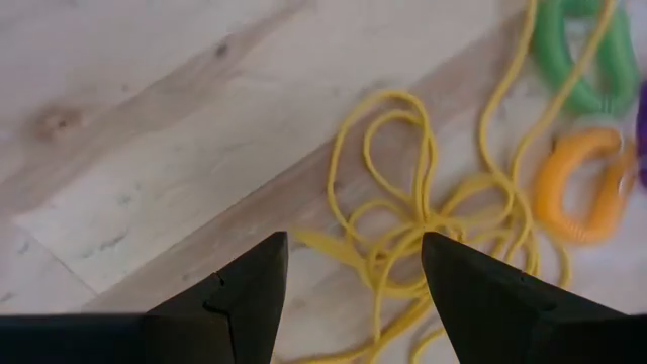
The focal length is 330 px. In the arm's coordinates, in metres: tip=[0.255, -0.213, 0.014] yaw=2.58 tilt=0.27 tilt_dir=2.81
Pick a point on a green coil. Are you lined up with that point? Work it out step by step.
Green coil: pixel (580, 56)
Spot straight below the gripper: (334, 214)
Gap right in the picture ≈ 0.111 m
Gap up in the picture ≈ 0.063 m
Picture right, in the arm's axes = (cos(yaw), sin(yaw)) = (cos(2.58), sin(2.58)) = (-0.846, 0.533)
Picture up, in the arm's axes = (-sin(yaw), cos(yaw)) = (-0.533, -0.846)
Move = gap right × picture right + gap up × picture up = 0.111 × (-0.846, 0.533) + 0.063 × (-0.533, -0.846) = (-0.127, 0.006) m
New position = tip + move = (0.255, -0.213) + (-0.127, 0.006) = (0.128, -0.207) m
Distance to move = √((-0.127)² + 0.006²) = 0.127 m
Lined up (within 0.02 m)? 0.127 ≥ 0.02, so no
